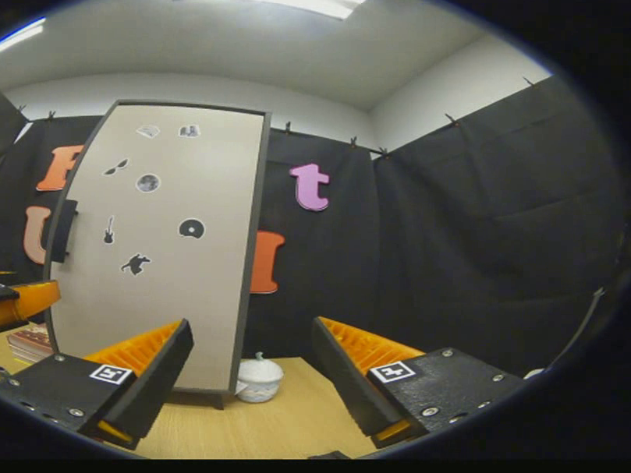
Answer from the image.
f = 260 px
From this vantage point, how far off is the surface at (160, 234)?
1: 36.9 centimetres
2: 79.6 centimetres
1: 36.9 centimetres

In this picture, how far from the camera is the surface at (233, 136)?
1: 48.1 centimetres
2: 22.9 centimetres
1: 48.1 centimetres

The surface at (254, 398) is how far from the camera?
1: 48.1 centimetres
2: 140.5 centimetres
3: 240.3 centimetres
4: 82.2 centimetres
1: 48.1 centimetres

How far off is the surface at (233, 136) from the surface at (254, 398)?
1: 40.2 centimetres
2: 71.5 centimetres
3: 225.4 centimetres
4: 126.9 centimetres
2: 71.5 centimetres

What's the spatial distance between the surface at (160, 234) and the surface at (181, 272)?
1: 8.7 centimetres
2: 12.8 centimetres
1: 8.7 centimetres

Tell me how far it is between the surface at (310, 196) and the surface at (285, 403).
1: 101.7 centimetres
2: 172.2 centimetres
3: 60.1 centimetres
4: 291.4 centimetres
1: 101.7 centimetres

